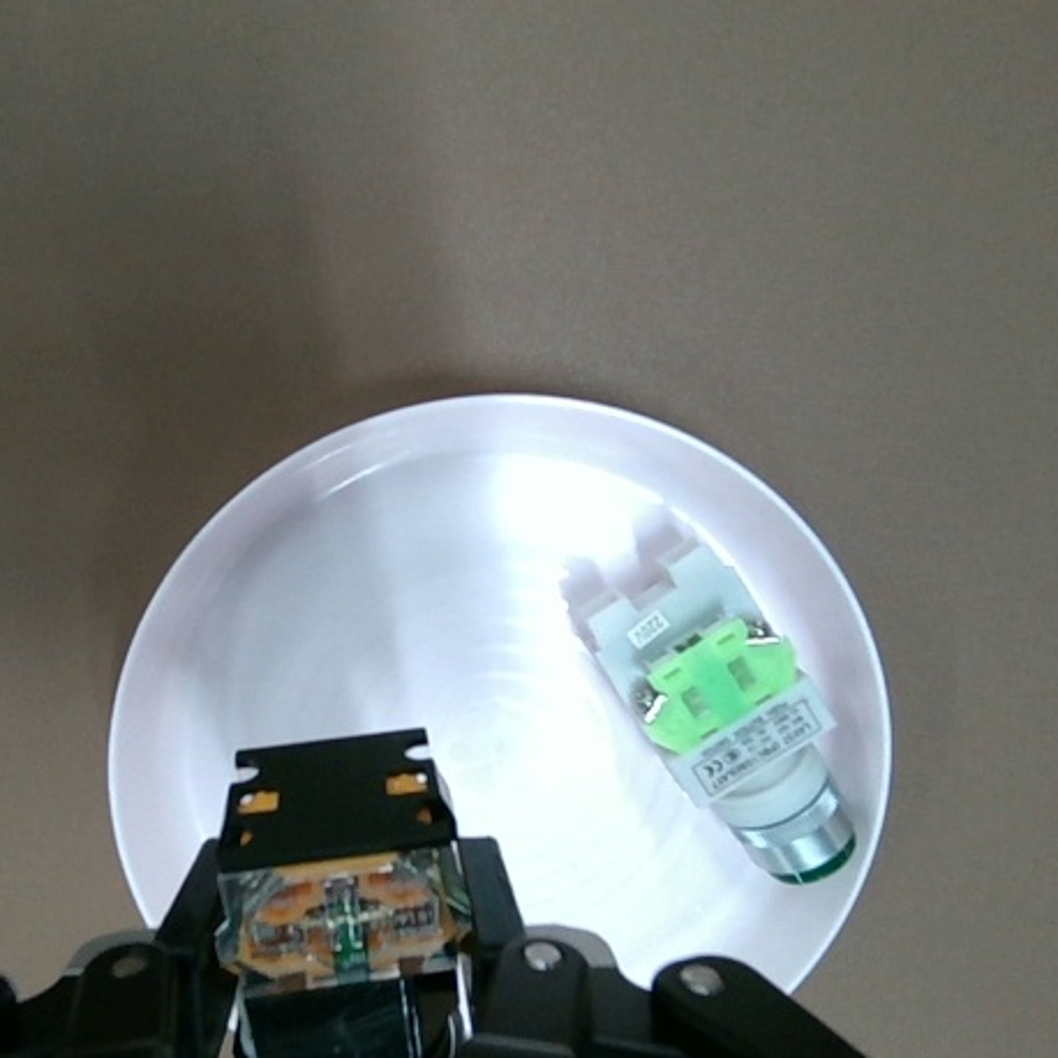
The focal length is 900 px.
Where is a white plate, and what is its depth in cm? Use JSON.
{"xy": [370, 590], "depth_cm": 21.5}
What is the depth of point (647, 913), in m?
0.232
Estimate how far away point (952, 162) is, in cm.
20.1
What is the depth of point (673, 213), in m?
0.202
